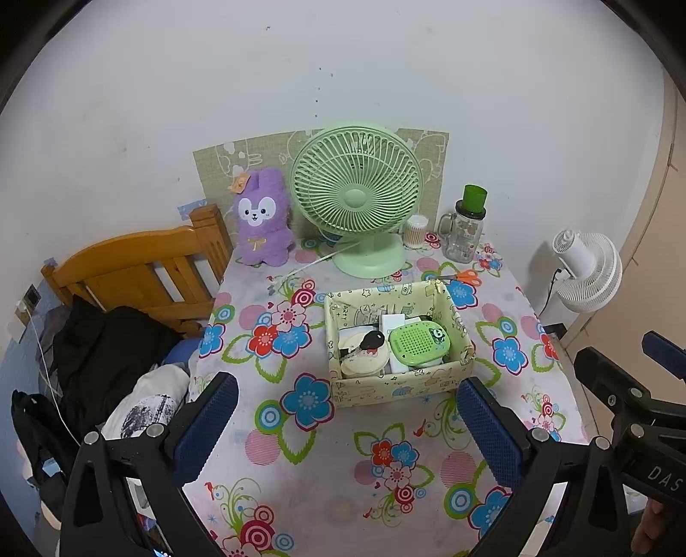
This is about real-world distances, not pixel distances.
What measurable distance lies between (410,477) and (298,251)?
54.5 cm

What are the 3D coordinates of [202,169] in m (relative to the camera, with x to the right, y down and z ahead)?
(-0.340, -0.310, 0.503)

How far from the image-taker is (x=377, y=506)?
0.892ft

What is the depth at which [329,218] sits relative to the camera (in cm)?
42.6

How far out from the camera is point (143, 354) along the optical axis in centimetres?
66.0

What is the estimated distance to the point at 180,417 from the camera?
71mm

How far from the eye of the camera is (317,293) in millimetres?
543

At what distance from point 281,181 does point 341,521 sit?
2.081ft

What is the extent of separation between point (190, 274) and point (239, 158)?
38.0 centimetres

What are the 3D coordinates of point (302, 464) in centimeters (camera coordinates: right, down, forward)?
(-6.1, 23.5, 31.7)

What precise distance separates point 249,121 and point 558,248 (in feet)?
2.959

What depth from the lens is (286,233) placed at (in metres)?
0.574

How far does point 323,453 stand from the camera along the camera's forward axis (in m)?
0.329

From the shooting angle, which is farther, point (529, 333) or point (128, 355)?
point (128, 355)

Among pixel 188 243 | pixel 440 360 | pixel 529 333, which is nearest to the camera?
pixel 440 360

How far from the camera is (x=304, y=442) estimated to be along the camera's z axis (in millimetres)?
341

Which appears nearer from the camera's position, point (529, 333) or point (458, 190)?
point (529, 333)
